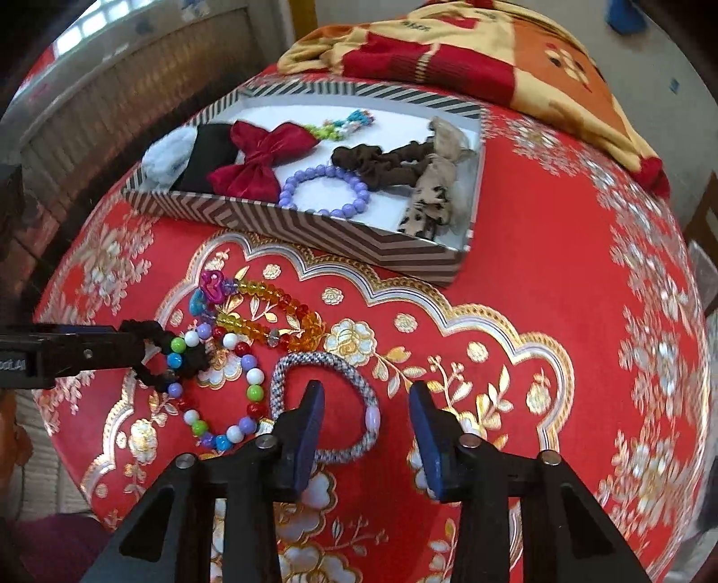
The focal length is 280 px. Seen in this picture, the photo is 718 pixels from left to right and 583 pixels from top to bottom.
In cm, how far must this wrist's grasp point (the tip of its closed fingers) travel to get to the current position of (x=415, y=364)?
3.5

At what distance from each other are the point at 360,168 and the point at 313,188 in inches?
1.62

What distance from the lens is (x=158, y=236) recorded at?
19.8cm

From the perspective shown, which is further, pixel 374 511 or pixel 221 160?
pixel 221 160

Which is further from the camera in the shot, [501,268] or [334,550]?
[501,268]

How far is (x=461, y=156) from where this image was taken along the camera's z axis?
17.9 centimetres

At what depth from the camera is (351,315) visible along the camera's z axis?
0.521 ft

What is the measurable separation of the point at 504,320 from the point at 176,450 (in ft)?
0.713

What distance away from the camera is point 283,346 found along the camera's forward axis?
0.490 feet

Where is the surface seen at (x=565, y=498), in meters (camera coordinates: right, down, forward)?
(0.057, 0.051, 0.049)

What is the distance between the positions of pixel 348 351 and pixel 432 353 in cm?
4.6

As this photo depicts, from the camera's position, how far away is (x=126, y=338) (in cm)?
11.2

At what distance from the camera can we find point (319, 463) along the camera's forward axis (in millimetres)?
127

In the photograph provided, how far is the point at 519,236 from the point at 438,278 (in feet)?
0.296

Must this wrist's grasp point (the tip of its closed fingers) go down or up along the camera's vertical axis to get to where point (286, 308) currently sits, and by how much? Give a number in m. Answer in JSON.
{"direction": "up", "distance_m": 0.042}

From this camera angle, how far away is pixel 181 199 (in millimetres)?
166

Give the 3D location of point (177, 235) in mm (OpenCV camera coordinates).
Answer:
(-161, -72, 195)

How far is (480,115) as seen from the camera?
0.218m

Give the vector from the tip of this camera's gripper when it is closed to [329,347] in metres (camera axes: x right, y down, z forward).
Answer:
(-0.019, -0.020, 0.023)

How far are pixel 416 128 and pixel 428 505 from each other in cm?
32.3

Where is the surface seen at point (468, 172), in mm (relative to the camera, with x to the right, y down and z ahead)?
(84, -114, 185)

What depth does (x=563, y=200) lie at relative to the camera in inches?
7.93

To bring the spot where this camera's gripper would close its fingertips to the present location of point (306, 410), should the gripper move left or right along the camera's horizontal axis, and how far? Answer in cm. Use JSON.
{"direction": "left", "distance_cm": 2.1}

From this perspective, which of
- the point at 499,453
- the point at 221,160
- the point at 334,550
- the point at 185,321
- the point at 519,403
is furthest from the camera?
the point at 221,160

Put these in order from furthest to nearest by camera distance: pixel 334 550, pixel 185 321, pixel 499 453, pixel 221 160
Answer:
1. pixel 221 160
2. pixel 185 321
3. pixel 334 550
4. pixel 499 453

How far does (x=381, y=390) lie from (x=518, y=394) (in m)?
0.079

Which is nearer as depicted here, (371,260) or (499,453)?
(499,453)
